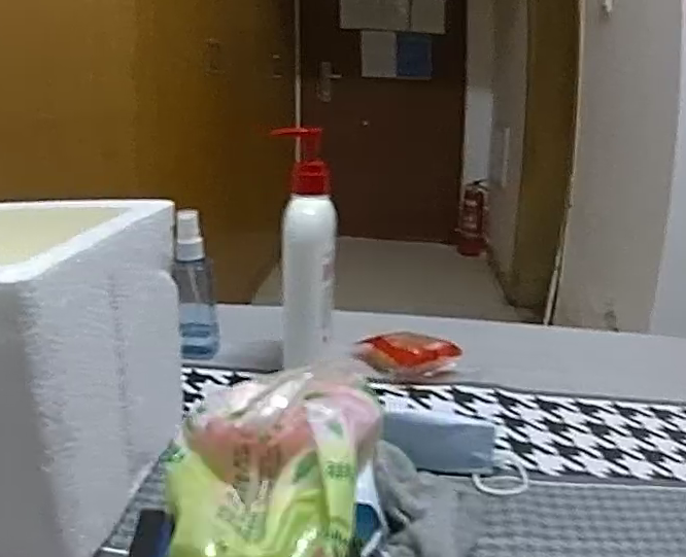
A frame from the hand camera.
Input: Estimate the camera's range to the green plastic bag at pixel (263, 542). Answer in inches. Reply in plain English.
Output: The depth of the green plastic bag at pixel (263, 542) is 3.6 inches.
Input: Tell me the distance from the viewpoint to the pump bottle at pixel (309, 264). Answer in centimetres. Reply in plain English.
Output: From the lens, the pump bottle at pixel (309, 264) is about 48.6 centimetres away.
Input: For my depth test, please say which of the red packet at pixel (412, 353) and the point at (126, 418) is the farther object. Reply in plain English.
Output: Between the red packet at pixel (412, 353) and the point at (126, 418), the greater distance from the camera belongs to the red packet at pixel (412, 353).
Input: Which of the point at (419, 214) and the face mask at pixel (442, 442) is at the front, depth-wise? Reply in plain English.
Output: Weighing the point at (419, 214) against the face mask at pixel (442, 442) for camera distance, the nearer is the face mask at pixel (442, 442).
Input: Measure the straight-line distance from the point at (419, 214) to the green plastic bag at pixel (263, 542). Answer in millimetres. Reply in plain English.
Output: The point at (419, 214) and the green plastic bag at pixel (263, 542) sit about 4047 millimetres from each other.
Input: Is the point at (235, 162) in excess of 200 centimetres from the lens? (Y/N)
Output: Y
